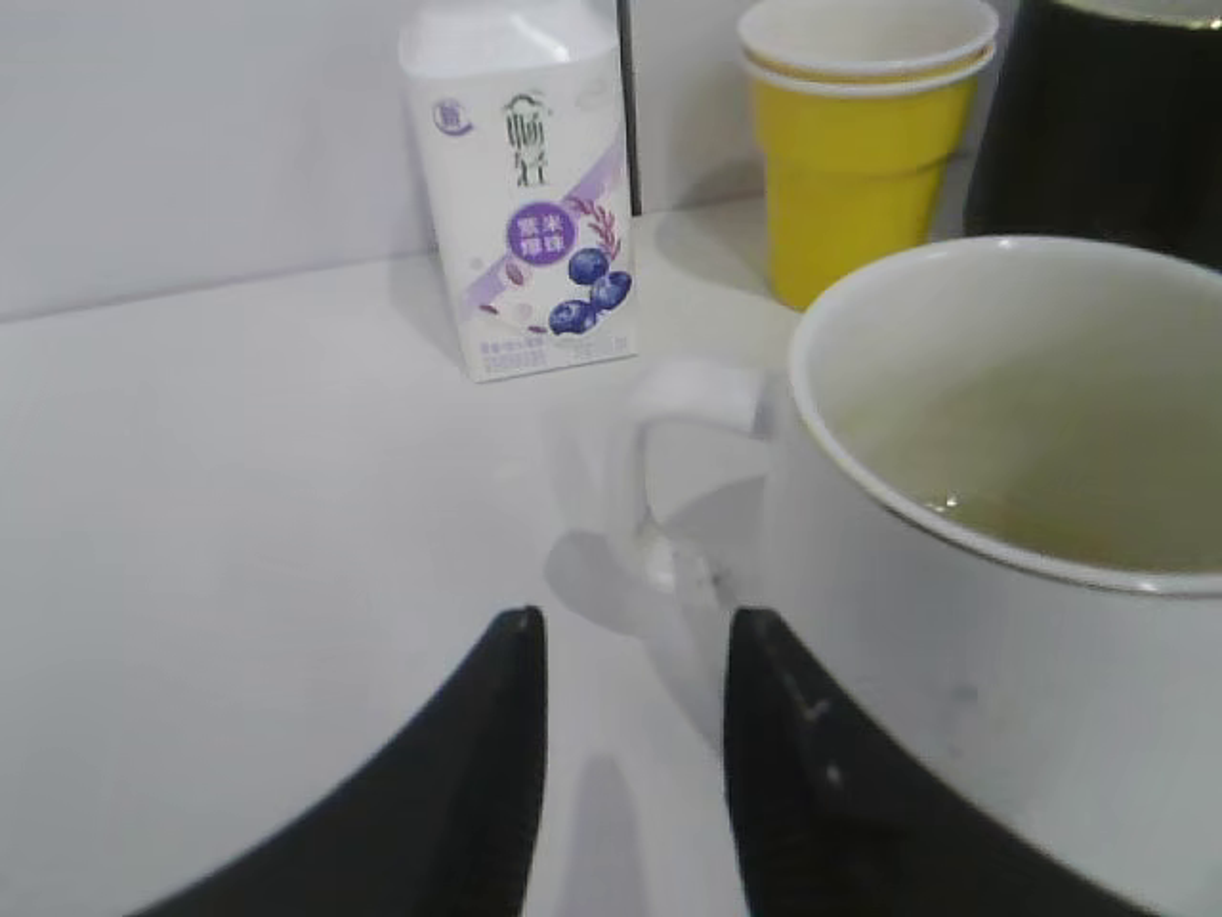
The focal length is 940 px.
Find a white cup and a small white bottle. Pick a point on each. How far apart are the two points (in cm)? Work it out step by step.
White cup: pixel (1045, 679), depth ≈ 11.7 cm
Small white bottle: pixel (516, 90), depth ≈ 23.8 cm
Offset in the image plane ≈ 14.0 cm
Depth offset = 23.8 − 11.7 = 12.1 cm
Distance = √(offset in the image plane² + depth offset²) = √(14.0² + 12.1²) = 18.5 cm
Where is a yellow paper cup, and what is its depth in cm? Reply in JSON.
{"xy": [854, 151], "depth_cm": 26.4}
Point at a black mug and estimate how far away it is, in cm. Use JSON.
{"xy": [1100, 148], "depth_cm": 27.2}
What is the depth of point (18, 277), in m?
0.33
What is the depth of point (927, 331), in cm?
17.3
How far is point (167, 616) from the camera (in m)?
0.23
